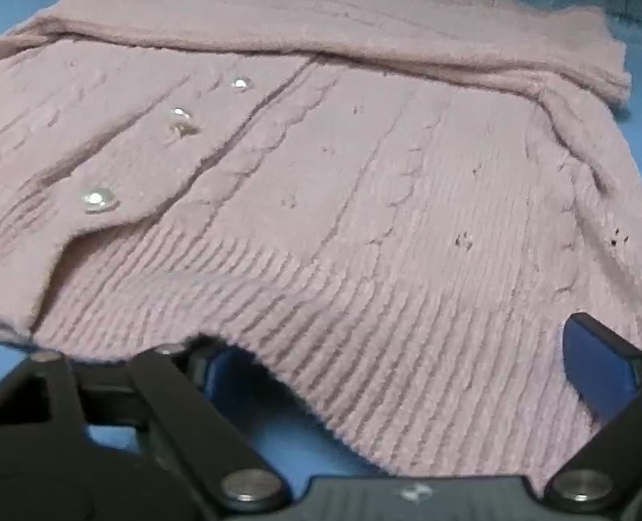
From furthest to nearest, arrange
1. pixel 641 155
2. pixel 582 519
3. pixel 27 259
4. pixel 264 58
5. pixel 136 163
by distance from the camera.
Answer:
pixel 264 58 > pixel 641 155 > pixel 136 163 > pixel 27 259 > pixel 582 519

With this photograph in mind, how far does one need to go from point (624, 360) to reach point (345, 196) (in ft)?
0.433

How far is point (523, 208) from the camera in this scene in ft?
0.660

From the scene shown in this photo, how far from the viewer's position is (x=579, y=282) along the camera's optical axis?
0.156 m

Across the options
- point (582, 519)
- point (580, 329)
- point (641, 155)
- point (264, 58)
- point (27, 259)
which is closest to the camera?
point (582, 519)

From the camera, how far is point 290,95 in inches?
10.89

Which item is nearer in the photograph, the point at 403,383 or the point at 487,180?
the point at 403,383

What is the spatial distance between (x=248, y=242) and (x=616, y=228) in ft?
0.399

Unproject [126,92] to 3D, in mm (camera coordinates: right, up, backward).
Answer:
(-105, 84, -277)

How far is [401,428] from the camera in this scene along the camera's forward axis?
0.119m

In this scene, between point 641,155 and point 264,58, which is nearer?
point 641,155

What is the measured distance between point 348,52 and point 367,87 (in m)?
0.040

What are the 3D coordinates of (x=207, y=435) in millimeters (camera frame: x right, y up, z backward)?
(-16, -24, -73)

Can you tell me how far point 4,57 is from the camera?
32.7 cm

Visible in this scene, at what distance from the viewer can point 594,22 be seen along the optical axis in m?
0.381

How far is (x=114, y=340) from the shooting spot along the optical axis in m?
0.132

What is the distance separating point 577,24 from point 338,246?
32.9 centimetres

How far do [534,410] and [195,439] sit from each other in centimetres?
8.2

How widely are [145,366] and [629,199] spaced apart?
0.611ft

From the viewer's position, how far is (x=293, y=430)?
12.6cm

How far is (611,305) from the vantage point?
0.143m

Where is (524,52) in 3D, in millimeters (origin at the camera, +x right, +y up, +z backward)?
(118, 121, -302)
